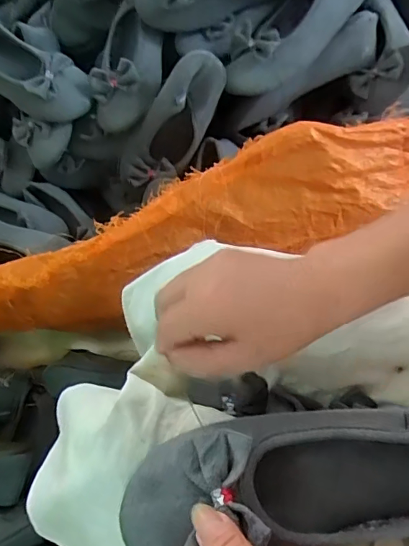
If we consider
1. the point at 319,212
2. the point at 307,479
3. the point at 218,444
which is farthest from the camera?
the point at 319,212

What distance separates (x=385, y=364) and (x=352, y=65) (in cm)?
51.9

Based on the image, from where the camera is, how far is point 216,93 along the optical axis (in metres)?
0.679

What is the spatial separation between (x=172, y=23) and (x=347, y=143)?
1.056ft

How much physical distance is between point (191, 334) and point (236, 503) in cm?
10.2

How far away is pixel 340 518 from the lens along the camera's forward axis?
316 mm

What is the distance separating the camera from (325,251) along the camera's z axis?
325 millimetres

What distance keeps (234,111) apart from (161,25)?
0.159 meters

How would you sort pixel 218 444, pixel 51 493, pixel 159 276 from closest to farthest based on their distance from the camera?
pixel 218 444 → pixel 51 493 → pixel 159 276

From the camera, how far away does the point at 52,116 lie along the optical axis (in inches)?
28.62

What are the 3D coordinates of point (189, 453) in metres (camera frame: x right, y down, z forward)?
(-0.009, 0.112, 0.295)

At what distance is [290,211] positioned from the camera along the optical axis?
62.7 cm

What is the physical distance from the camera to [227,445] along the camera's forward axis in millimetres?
288

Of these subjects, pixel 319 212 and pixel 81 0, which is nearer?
pixel 319 212

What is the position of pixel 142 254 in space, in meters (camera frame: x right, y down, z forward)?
(-0.084, -0.024, 0.652)

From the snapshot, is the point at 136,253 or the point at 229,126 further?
the point at 229,126

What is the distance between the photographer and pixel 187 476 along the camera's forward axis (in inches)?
11.41

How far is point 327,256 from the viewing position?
0.320m

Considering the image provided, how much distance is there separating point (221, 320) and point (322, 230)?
37.2 cm

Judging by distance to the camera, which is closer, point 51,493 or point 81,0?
point 51,493

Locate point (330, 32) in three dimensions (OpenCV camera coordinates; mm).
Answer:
(176, -337, 699)

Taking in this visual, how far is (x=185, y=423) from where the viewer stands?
14.32 inches
